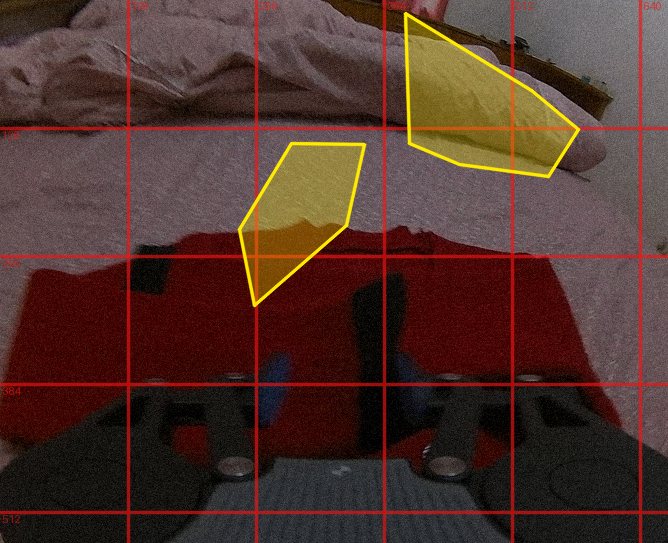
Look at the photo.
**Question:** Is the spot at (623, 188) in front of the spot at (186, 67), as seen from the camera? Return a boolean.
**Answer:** False

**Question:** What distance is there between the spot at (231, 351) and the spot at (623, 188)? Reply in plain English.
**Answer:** distance from the spot at (231, 351) to the spot at (623, 188) is roughly 2.191 meters

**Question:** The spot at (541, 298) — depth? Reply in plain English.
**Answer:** The distance between the lens and the spot at (541, 298) is 0.324 meters.

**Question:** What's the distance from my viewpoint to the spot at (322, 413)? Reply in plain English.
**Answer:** From the viewpoint of this photo, the spot at (322, 413) is 0.201 meters away.

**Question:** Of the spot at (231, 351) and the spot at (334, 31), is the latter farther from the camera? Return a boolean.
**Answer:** True

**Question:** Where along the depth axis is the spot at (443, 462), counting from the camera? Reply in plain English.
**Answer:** Measured from the camera, the spot at (443, 462) is 0.060 meters away.

